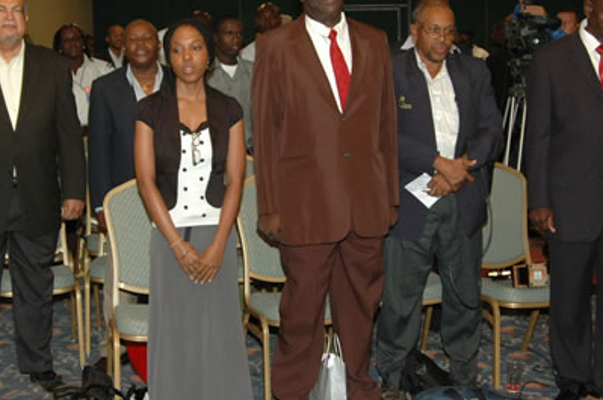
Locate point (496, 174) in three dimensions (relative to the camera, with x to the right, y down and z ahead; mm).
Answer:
(1022, -136, 4795)

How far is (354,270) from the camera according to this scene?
370 centimetres

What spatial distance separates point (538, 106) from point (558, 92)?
0.10m

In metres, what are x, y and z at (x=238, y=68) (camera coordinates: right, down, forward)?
(-0.43, -0.89, 6.07)

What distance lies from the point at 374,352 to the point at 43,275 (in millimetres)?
1784

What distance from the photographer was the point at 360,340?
3.78m

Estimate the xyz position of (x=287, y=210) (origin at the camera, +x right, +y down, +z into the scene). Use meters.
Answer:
(-0.05, 0.04, 3.57)

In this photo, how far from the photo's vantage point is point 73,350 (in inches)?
193

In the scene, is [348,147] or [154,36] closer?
[348,147]

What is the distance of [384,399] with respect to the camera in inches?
158

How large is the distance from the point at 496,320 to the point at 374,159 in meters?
1.26

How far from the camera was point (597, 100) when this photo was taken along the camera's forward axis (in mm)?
3847

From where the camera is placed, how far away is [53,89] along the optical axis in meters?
4.05

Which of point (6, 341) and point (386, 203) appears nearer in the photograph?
point (386, 203)

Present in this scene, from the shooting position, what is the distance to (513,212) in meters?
4.75

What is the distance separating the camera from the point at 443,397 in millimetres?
3791

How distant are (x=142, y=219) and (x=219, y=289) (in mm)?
676

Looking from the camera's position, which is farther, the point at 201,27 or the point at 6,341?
the point at 6,341

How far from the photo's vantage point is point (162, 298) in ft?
11.5

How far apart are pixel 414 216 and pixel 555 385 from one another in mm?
1223

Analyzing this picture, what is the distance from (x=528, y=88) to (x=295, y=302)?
140cm
